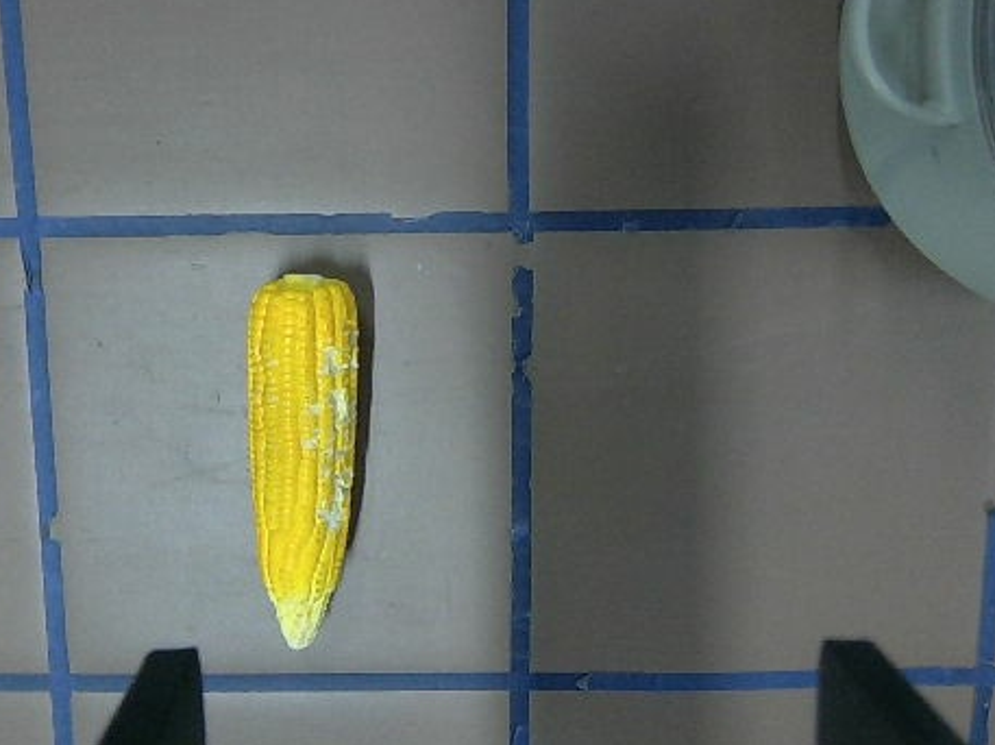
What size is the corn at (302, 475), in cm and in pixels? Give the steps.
Physical size: about 18.2 cm
Edge pixels: (298, 648), (308, 275)
Size in pixels = sqrt((308 - 298)^2 + (648 - 275)^2) = 373 px
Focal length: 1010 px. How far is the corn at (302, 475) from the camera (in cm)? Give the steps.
Distance = focal length * physical size / size in pixels = 1010 * 18.2 / 373 = 49.3 cm
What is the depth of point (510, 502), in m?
0.509
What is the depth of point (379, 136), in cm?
48.1
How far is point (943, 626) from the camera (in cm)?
51.6
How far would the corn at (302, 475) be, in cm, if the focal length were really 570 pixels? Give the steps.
Distance = focal length * physical size / size in pixels = 570 * 18.2 / 373 = 27.8 cm
